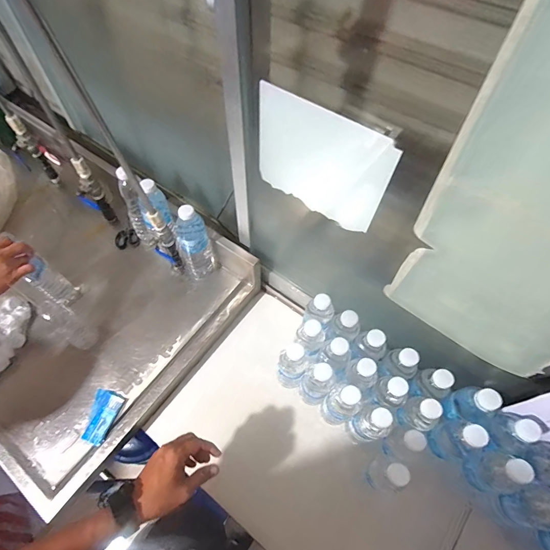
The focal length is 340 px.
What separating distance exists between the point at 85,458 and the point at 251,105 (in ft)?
2.301

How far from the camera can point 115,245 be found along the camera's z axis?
89.5 centimetres

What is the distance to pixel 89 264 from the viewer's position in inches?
34.37

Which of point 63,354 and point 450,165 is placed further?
point 63,354

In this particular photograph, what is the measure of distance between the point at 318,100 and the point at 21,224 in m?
0.907

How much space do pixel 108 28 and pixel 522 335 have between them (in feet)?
3.757

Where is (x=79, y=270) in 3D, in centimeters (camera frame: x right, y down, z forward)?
(-51.3, -0.8, 86.1)

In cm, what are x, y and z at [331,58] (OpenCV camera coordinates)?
(9.9, -39.5, 67.2)

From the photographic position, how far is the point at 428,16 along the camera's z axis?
57.1cm

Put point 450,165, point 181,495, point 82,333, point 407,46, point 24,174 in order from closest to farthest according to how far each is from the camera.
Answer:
1. point 450,165
2. point 181,495
3. point 407,46
4. point 82,333
5. point 24,174

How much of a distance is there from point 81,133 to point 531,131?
3.679ft

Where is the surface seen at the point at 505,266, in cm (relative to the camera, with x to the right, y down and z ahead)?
(27.9, -0.7, 44.5)

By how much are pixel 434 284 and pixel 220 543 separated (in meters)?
0.761

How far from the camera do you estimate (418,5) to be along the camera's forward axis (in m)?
0.566

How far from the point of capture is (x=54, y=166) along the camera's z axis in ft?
3.204

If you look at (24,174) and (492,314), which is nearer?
(492,314)

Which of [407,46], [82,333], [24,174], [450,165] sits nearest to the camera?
[450,165]

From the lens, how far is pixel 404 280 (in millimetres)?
562

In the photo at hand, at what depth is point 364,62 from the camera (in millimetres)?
647

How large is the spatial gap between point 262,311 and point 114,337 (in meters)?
0.359

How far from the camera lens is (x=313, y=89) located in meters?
0.729

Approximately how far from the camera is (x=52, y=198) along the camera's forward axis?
105.3cm

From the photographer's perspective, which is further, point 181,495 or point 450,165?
point 181,495
